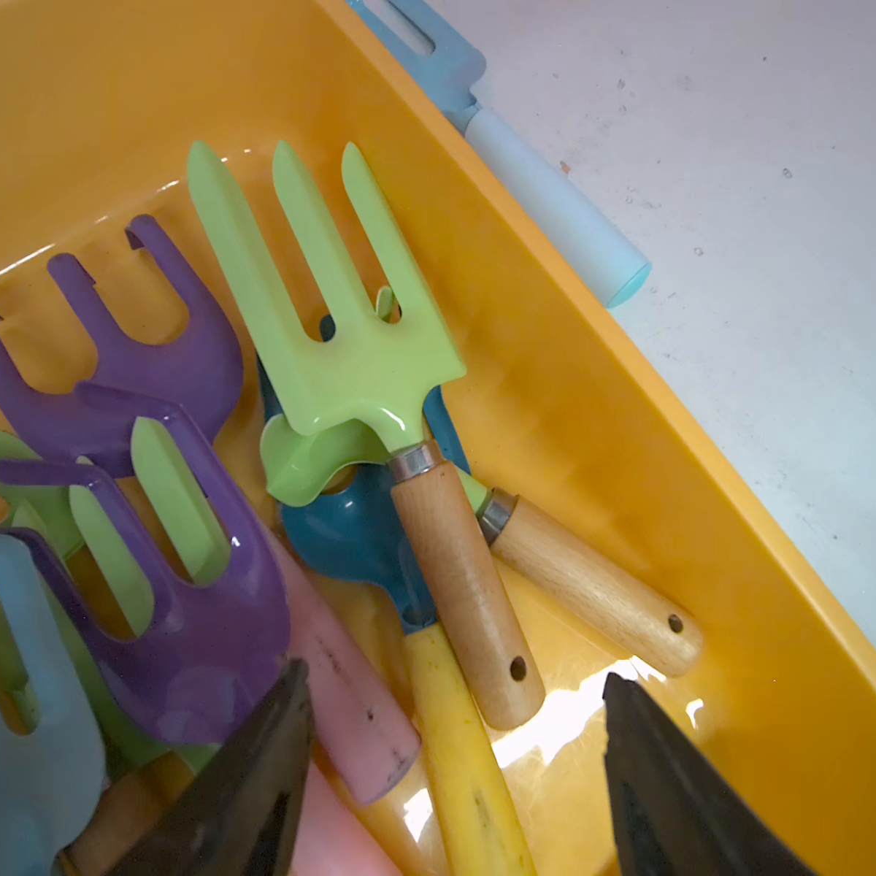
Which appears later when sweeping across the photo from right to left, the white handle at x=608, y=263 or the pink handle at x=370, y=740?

the pink handle

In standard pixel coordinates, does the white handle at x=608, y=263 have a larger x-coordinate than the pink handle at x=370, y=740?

yes

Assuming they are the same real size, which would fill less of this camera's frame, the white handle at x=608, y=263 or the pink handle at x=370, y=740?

the white handle

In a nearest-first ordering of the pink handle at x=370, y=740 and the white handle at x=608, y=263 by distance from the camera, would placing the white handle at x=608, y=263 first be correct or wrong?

wrong

